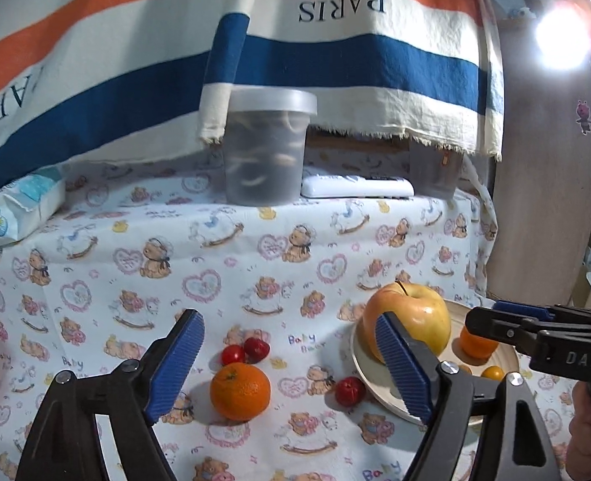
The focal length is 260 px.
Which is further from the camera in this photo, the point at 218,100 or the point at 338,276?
the point at 338,276

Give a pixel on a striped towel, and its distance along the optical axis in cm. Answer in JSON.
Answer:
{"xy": [331, 59], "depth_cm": 24.8}

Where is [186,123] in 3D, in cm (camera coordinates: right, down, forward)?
(-11.1, -12.0, 22.8)

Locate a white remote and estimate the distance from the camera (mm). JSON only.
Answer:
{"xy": [356, 188], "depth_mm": 273}

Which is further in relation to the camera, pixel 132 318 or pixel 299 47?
pixel 299 47

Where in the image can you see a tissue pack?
(3,215)

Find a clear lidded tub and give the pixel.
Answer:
(266,148)

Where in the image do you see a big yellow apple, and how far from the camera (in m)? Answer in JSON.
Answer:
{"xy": [409, 318], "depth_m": 0.193}

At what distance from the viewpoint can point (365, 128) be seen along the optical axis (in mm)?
252

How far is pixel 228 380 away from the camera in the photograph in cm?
17.2

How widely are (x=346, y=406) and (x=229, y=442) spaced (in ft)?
0.34

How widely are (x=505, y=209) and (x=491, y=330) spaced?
1.068ft

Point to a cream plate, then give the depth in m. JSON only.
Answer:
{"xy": [377, 379], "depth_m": 0.207}

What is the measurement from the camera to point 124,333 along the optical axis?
20.2 cm

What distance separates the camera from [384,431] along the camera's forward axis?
15.8 centimetres

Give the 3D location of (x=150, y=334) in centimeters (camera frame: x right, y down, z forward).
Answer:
(-14.2, 9.2, 21.3)

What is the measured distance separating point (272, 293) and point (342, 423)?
0.14 meters

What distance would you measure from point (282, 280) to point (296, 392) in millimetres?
109

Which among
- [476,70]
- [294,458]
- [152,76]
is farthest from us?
[476,70]

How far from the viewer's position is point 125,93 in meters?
0.17

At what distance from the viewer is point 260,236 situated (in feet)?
0.75

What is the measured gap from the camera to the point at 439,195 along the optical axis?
0.32 meters

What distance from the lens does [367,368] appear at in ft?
0.71
